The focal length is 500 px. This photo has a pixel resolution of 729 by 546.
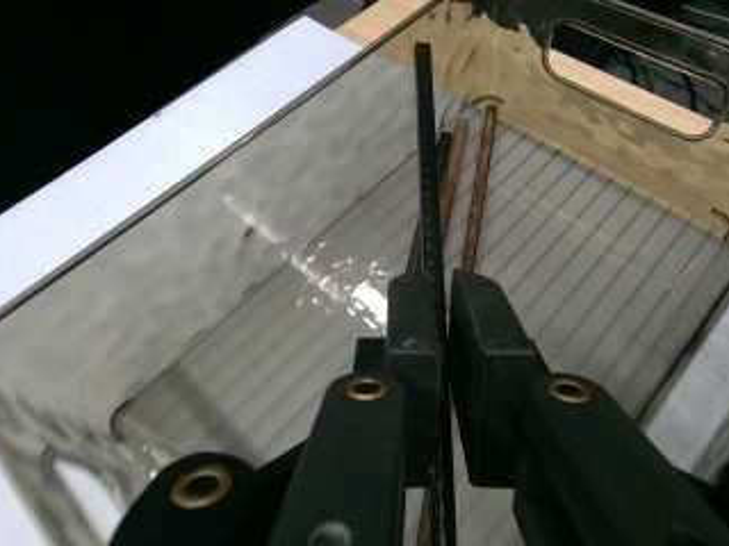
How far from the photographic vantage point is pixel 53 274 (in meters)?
0.16

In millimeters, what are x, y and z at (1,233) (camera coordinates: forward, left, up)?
(270, 192, 21)

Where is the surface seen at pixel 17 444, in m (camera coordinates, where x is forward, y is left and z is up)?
(0.135, 0.092, -0.046)

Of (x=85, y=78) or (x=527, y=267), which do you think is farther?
(x=85, y=78)

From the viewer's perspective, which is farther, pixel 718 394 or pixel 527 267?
pixel 527 267

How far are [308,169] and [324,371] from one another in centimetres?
8.6

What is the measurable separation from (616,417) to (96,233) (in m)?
0.27

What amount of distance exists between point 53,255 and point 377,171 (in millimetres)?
171

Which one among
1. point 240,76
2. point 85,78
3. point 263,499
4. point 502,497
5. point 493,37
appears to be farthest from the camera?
point 85,78

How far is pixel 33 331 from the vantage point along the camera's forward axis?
161 mm

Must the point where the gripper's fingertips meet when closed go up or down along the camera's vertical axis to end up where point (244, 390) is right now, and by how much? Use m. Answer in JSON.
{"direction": "down", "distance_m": 0.040}

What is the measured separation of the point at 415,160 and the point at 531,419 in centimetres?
20.9

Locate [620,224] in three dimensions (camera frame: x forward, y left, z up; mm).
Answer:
(227, -121, 23)

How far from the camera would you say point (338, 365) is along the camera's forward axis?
20.7cm

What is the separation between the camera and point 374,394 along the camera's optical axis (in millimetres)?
69

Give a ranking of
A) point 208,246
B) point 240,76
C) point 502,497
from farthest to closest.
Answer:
point 240,76 → point 208,246 → point 502,497

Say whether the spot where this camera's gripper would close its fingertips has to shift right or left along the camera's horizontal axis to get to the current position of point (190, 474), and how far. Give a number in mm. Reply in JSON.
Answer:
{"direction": "left", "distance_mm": 35}

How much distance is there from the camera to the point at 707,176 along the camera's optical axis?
8.43 inches

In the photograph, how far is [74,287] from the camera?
164 millimetres

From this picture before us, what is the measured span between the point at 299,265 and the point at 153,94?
0.812 ft

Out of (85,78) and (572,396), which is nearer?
(572,396)

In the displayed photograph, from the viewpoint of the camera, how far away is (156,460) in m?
0.20

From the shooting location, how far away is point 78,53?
1.134 ft

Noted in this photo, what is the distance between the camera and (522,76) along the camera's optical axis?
25.3 centimetres

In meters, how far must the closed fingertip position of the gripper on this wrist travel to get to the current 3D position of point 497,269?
0.12

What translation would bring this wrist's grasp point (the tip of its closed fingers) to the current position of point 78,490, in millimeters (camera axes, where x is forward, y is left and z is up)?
(30, 95, -53)

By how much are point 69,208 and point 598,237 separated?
0.896 ft
